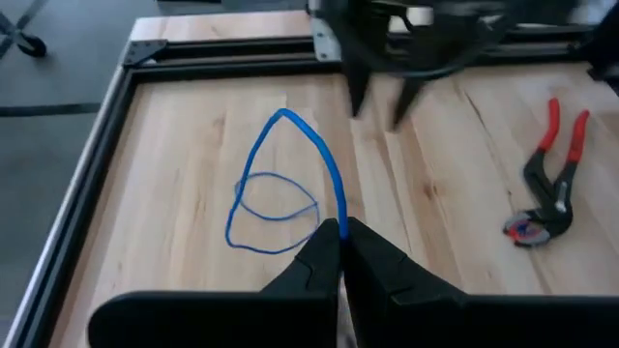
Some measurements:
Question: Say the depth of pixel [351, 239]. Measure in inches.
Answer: 3.4 in

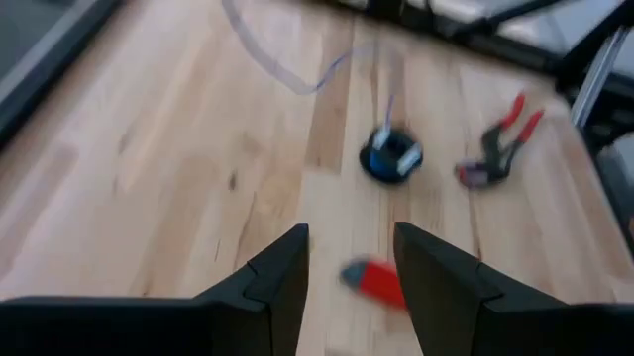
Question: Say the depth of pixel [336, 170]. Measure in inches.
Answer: 14.6 in

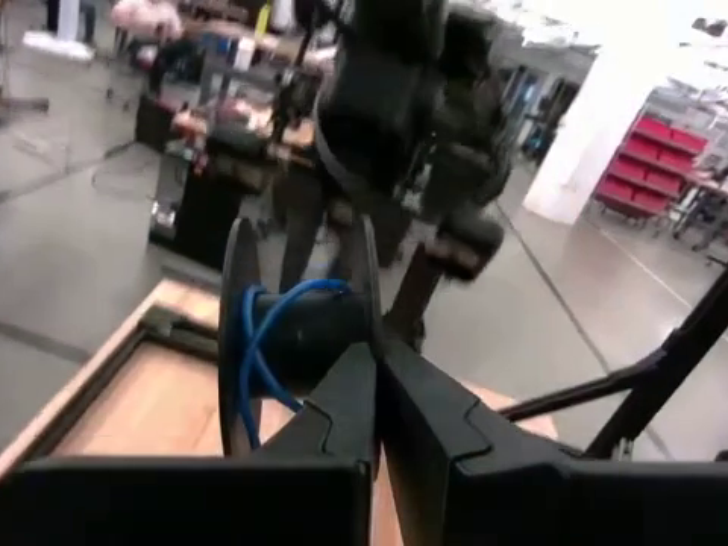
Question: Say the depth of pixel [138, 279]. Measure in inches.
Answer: 82.6 in

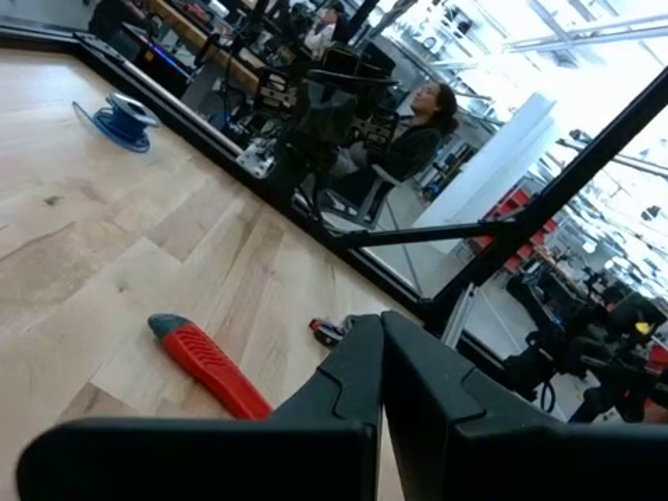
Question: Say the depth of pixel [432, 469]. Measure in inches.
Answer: 2.6 in

